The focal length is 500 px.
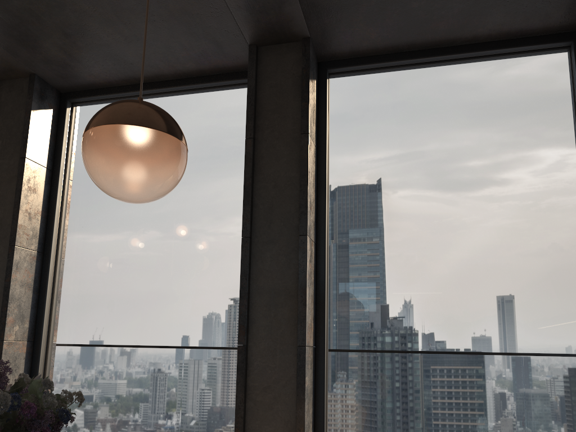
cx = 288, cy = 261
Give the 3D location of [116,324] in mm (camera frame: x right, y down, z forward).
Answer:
(-1121, 413, 3242)

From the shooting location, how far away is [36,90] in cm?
340

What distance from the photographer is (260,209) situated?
2851 mm

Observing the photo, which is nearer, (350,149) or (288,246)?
(288,246)

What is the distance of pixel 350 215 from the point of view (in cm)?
299

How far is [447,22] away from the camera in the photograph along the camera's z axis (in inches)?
110

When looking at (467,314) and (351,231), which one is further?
(351,231)

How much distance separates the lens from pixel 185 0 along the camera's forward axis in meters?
2.65

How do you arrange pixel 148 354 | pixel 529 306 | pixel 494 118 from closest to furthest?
pixel 529 306, pixel 494 118, pixel 148 354

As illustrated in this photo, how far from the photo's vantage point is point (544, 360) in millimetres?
2605

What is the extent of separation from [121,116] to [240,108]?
92.2 inches

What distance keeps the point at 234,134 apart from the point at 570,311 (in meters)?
2.25

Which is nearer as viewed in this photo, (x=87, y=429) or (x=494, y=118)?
(x=494, y=118)

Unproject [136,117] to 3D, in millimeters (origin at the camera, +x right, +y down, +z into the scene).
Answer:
(-325, -310, 1071)

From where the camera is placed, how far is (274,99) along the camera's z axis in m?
2.95

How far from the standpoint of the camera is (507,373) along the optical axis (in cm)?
264

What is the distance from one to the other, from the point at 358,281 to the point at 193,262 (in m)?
1.06

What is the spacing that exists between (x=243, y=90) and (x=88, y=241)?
147 centimetres

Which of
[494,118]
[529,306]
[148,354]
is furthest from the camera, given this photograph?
[148,354]

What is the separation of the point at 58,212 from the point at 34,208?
0.17 metres

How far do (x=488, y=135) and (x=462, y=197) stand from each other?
0.40 metres

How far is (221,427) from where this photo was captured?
2.95 m

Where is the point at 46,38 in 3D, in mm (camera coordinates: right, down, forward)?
(-1458, -1349, 3005)
